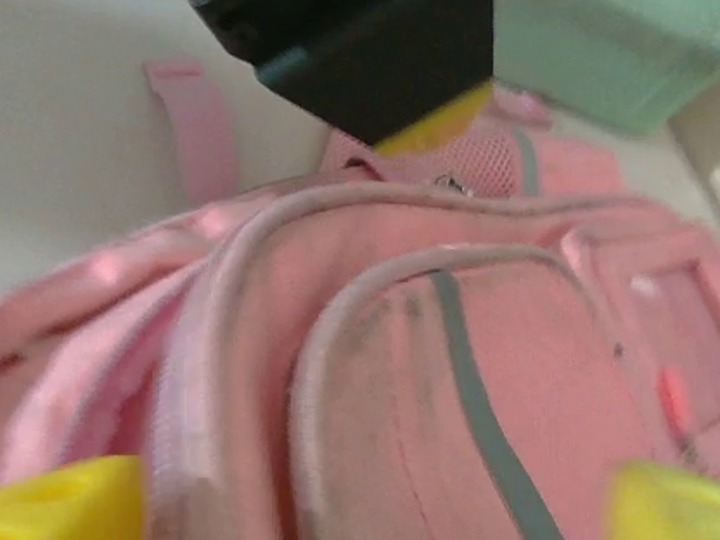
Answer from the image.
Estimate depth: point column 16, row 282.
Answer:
9.3 inches
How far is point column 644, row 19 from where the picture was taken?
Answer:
15.0 inches
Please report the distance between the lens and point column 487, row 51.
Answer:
6.4 inches
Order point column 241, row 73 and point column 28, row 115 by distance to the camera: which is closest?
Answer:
Point column 28, row 115
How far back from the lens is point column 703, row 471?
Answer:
10.7 inches
